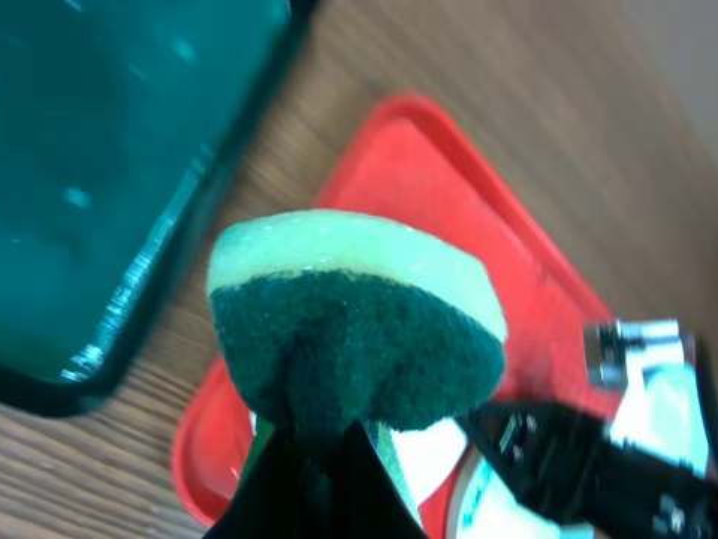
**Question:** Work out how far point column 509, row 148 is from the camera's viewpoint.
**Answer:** 41.2 cm.

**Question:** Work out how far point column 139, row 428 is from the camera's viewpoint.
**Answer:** 24.3 cm.

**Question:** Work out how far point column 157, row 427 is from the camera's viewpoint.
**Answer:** 24.8 cm.

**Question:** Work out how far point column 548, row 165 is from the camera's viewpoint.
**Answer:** 44.3 cm.

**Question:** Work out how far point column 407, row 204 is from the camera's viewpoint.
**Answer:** 34.3 cm.

